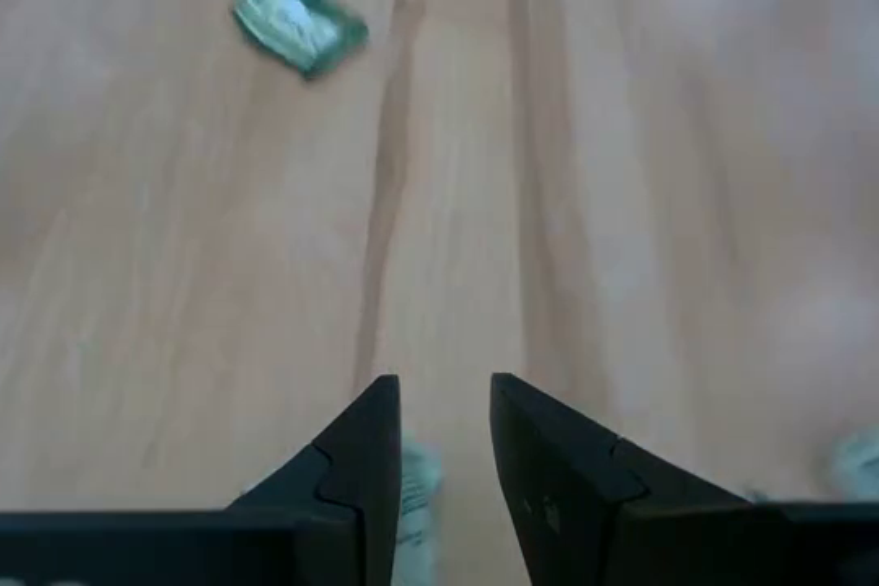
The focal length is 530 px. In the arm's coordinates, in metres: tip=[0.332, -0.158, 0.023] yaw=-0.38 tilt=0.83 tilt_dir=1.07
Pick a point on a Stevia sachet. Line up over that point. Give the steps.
Stevia sachet: at (417, 487)
Going straight down, the gripper lands at: (416, 426)
Error right in the picture ≈ 0.001 m
Error up in the picture ≈ -0.015 m
Picture right, in the arm's axes = (cos(yaw), sin(yaw)) = (cos(-0.38), sin(-0.38)) = (0.929, -0.371)
Picture up, in the arm's axes = (-sin(yaw), cos(yaw)) = (0.371, 0.929)
Move = error right * picture right + error up * picture up = 0.001 * (0.929, -0.371) + (-0.015) * (0.371, 0.929) = (-0.005, -0.014) m
Goal = tip + move = (0.332, -0.158) + (-0.005, -0.014) = (0.327, -0.172) m
Length of the move = sqrt((-0.005)^2 + (-0.014)^2) = 0.015 m
Lined up already (within 0.02 m)? 0.015 < 0.02, so yes
